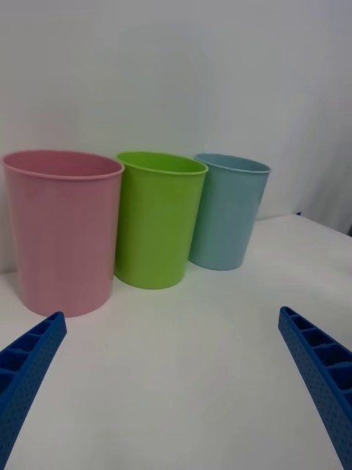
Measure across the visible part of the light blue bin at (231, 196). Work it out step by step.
True size ≈ 26.2 cm
Opposite edges: (225, 269), (233, 156)
Apparent size = √((233 − 225)² + (269 − 156)²) = 113 px
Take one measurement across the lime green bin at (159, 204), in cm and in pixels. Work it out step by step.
True size ≈ 26.6 cm
Opposite edges: (159, 288), (162, 154)
Apparent size = √((162 − 159)² + (288 − 154)²) = 134 px
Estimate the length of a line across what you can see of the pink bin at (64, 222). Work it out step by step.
True size ≈ 14.3 cm
Opposite edges: (13, 230), (116, 236)
Apparent size = √((116 − 13)² + (236 − 230)²) = 103 px
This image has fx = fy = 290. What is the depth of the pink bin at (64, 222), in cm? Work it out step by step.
Depth = focal length × true size ÷ apparent size = 290 × 14.3 ÷ 103 = 40.3 cm
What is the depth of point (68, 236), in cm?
38.5
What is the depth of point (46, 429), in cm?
28.9
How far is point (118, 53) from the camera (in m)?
0.485
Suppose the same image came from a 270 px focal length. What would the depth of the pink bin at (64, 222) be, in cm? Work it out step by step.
Depth = focal length × true size ÷ apparent size = 270 × 14.3 ÷ 103 = 37.5 cm
